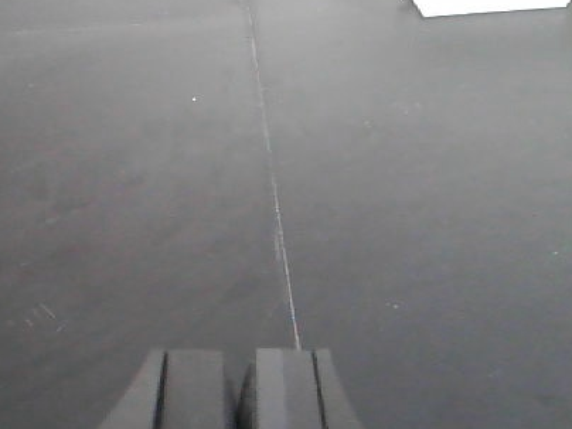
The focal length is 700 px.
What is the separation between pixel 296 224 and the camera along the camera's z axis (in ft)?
1.250

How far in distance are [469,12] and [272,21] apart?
0.174 metres

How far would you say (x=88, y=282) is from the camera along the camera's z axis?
34.4 cm

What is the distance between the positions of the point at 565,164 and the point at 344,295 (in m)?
0.177

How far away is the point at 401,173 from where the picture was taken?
0.413m

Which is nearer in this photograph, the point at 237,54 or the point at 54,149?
the point at 54,149

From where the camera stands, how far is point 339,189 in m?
0.404

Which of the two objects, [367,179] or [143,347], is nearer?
[143,347]

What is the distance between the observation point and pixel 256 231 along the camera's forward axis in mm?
374

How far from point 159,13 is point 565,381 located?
1.729 ft

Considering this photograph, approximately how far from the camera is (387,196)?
393mm

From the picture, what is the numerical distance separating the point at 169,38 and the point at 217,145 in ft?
0.694

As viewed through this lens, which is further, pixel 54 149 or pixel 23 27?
pixel 23 27

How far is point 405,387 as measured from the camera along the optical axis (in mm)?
284

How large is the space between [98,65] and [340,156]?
0.835ft

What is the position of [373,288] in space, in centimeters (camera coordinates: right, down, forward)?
(4.1, 3.5, 33.2)

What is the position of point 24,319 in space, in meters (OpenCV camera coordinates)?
(-0.121, 0.048, 0.317)

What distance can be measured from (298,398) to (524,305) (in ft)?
0.819

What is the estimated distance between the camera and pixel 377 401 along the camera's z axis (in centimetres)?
27.5

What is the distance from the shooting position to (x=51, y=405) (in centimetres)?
28.3

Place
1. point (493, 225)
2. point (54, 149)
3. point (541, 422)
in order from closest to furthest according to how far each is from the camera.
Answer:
point (541, 422)
point (493, 225)
point (54, 149)

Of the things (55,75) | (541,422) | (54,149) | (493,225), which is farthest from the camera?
(55,75)

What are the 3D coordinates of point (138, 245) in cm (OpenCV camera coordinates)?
(-7.8, 1.6, 36.4)
